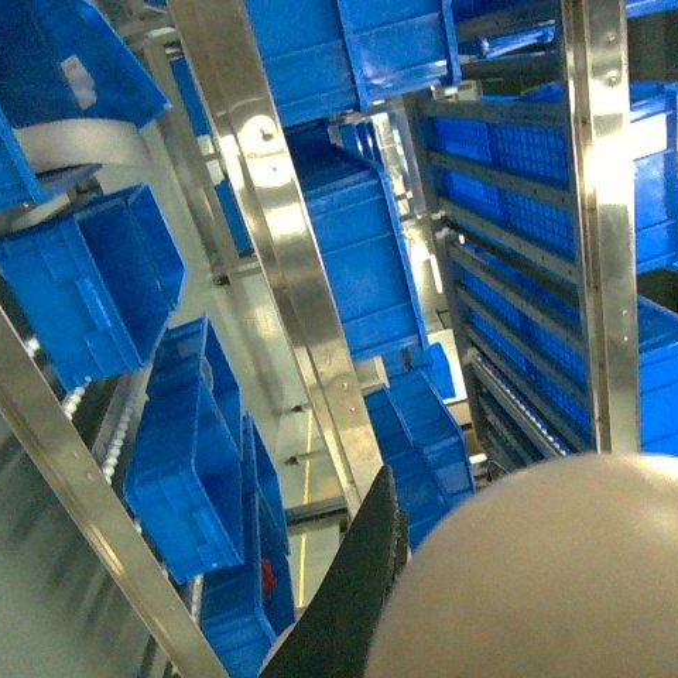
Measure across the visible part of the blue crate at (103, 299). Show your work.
Physical size ~ 30.0 cm
Opposite edges: (69, 217), (133, 369)
Apparent size = sqrt((133 - 69)**2 + (369 - 217)**2) = 165 px
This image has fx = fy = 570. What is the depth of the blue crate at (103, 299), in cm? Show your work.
Distance = focal length * physical size / apparent size = 570 * 30.0 / 165 = 103.6 cm
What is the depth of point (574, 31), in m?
0.850
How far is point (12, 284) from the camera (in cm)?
102.3
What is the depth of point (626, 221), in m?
0.971
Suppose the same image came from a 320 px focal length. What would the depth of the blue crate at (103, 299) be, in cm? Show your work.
Distance = focal length * physical size / apparent size = 320 * 30.0 / 165 = 58.2 cm
